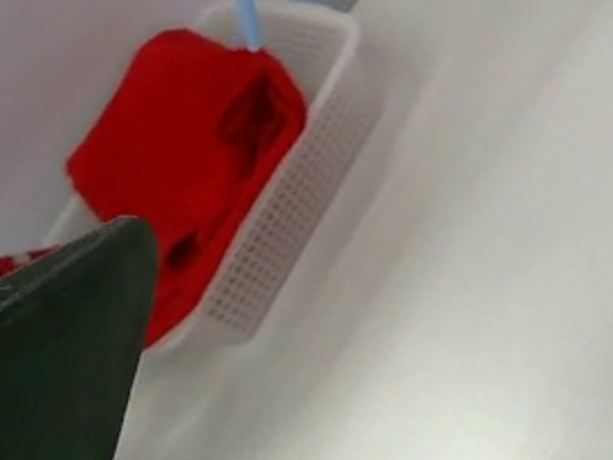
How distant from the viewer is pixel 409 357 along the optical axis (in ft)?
2.38

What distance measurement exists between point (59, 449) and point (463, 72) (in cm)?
75.2

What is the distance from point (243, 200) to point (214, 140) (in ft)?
0.25

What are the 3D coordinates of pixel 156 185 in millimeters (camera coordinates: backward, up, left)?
(-849, 44, 137)

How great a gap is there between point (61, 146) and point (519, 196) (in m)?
0.49

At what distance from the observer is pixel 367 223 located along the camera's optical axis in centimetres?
82.0

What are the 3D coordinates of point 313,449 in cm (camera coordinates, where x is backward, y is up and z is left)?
(-74.7, -17.6, -0.8)

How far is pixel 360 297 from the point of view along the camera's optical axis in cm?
78.5

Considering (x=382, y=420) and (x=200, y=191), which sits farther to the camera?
(x=200, y=191)

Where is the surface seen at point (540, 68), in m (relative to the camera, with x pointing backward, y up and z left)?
(-0.771, 0.146, -0.212)

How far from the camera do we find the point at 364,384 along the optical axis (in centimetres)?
74.3

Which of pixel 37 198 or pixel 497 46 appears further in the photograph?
pixel 37 198

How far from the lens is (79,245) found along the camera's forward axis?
13.2cm

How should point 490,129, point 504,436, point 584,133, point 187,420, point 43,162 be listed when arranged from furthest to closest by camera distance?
point 43,162 > point 187,420 > point 490,129 > point 584,133 > point 504,436

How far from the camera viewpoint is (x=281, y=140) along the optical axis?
758 millimetres

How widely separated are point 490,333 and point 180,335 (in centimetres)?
25.2

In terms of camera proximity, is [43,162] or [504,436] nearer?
[504,436]

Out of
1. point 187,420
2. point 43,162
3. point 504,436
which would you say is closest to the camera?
point 504,436

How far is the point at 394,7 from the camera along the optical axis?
0.94m

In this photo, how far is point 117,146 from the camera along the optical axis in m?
0.90

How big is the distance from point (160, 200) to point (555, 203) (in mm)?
360

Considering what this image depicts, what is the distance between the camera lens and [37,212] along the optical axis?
3.172ft

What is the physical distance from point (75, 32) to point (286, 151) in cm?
29.3
